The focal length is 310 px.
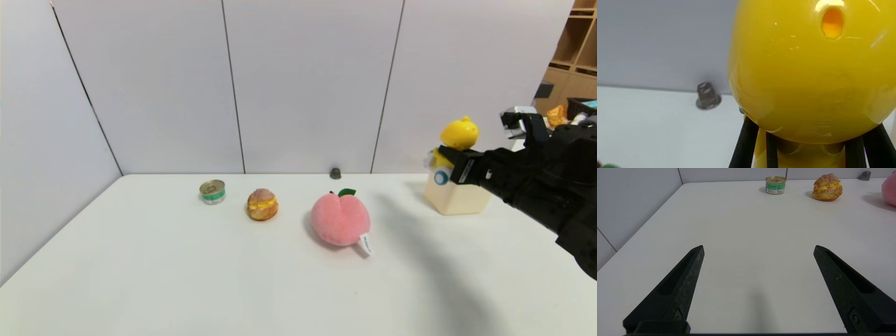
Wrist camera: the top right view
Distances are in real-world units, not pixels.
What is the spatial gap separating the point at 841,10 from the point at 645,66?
1.404 ft

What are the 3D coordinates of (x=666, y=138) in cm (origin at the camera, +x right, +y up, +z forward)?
(-10.1, -7.1, 40.4)

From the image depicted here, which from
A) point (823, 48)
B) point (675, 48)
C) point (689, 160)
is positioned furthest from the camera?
point (675, 48)

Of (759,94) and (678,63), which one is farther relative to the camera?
(678,63)

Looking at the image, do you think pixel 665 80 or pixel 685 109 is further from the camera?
pixel 665 80

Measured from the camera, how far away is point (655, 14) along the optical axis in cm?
39.7

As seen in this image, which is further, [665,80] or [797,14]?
[665,80]

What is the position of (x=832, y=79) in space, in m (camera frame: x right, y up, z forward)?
(0.020, 0.001, 0.072)

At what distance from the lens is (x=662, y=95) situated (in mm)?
479

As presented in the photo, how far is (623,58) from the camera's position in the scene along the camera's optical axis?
0.47 metres

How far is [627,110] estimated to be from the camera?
1.522 feet

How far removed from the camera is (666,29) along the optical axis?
1.341ft

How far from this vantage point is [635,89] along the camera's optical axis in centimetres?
50.1

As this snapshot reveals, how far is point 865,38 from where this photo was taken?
7.0 cm

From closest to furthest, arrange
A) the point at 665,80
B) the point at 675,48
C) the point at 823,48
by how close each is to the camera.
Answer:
the point at 823,48 < the point at 675,48 < the point at 665,80

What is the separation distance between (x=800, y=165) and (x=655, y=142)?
0.33 metres

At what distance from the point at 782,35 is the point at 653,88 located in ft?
1.46

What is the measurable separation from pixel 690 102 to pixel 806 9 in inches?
15.59

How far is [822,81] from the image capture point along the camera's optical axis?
0.07 m

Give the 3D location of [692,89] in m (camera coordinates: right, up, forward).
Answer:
(-0.077, -0.009, 0.468)

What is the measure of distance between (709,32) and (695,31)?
0.060 ft

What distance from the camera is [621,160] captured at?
38.9cm

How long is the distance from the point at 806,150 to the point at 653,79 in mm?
410
